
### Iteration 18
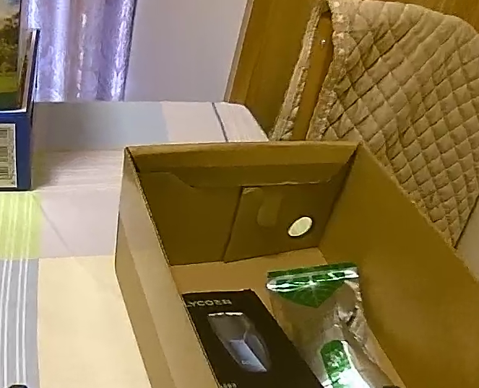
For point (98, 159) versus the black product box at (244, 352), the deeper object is point (98, 159).

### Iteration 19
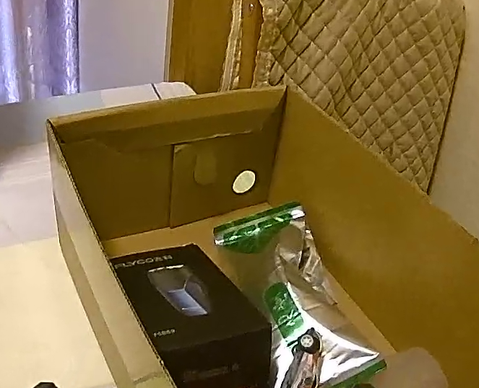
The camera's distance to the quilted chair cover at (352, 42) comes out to 76.0 cm.
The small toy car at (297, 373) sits 32.6 cm from the camera.
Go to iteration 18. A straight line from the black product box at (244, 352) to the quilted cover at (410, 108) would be 55.5 cm long.
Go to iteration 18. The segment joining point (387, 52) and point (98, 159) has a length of 41.9 cm.
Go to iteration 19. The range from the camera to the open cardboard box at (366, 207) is 40.6 cm.
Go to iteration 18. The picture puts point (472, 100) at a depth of 80.7 cm.
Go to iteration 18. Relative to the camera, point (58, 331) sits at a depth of 39.5 cm.
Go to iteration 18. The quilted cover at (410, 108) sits 77.5 cm from the camera.
